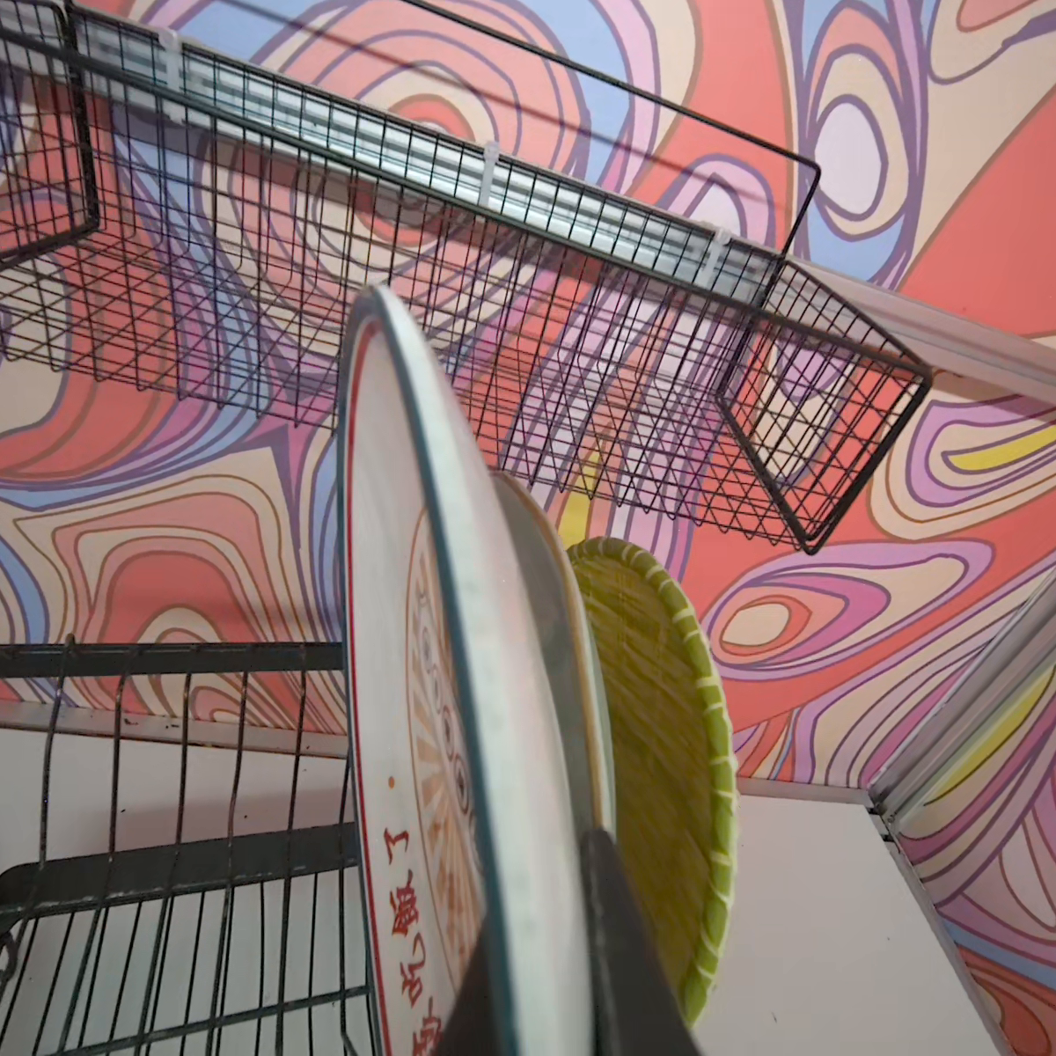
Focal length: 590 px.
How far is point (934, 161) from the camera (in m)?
0.37
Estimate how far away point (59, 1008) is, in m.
0.33
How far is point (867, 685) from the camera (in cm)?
61.1
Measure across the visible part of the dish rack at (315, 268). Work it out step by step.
Physical size ≈ 19.6 cm
Edges: (278, 415), (358, 103)
Apparent size = √((358 - 278)² + (415 - 103)²) = 322 px
